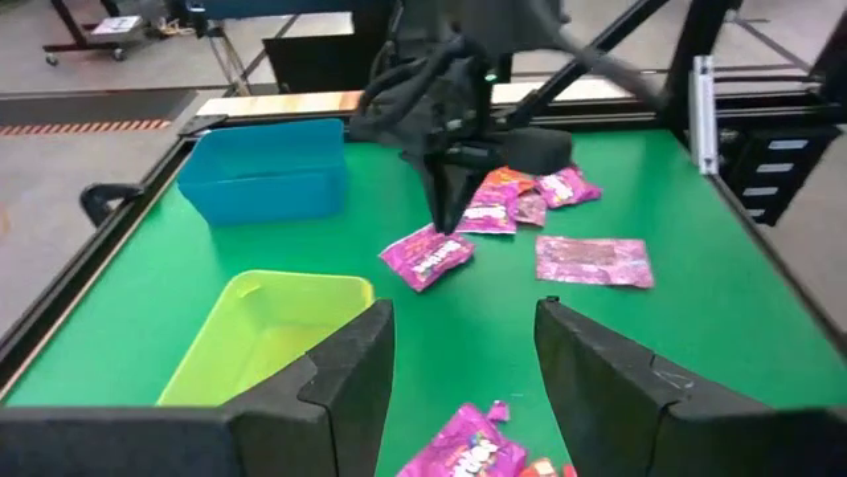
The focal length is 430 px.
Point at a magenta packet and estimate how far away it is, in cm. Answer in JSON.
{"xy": [596, 263], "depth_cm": 43.6}
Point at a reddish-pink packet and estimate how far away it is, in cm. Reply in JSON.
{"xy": [430, 252], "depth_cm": 45.6}
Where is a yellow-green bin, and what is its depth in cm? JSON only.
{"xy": [281, 310], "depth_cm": 39.1}
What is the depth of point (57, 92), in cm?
297.9
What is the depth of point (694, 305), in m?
0.393
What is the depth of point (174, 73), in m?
3.097
